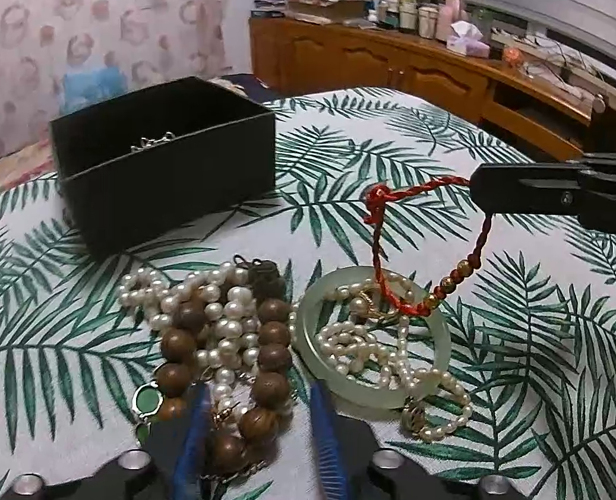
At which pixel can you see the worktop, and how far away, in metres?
(25, 358), 0.134 metres

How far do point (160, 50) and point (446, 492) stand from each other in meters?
2.20

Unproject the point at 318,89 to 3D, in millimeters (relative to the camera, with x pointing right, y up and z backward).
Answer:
(74, 833, -1767)

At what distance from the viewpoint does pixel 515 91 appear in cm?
105.7

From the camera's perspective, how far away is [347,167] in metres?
0.28

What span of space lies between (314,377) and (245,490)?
5.4cm

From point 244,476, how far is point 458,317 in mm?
127

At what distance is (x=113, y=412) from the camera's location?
0.12m

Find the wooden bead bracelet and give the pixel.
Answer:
(227, 364)

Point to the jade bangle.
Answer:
(372, 397)

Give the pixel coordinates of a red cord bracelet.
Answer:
(387, 252)

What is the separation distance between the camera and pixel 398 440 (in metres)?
0.13

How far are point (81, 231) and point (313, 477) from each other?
0.17 meters

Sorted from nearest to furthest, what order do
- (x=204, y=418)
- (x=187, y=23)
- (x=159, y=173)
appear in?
(x=204, y=418), (x=159, y=173), (x=187, y=23)

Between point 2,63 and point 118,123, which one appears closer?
point 118,123

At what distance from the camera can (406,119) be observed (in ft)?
1.22

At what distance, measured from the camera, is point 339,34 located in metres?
1.48

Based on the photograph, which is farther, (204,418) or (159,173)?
(159,173)

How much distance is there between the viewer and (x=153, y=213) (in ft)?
0.64

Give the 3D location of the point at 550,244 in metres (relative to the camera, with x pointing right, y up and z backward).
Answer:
(0.183, 0.010, -0.231)

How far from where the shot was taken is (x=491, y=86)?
1050 millimetres
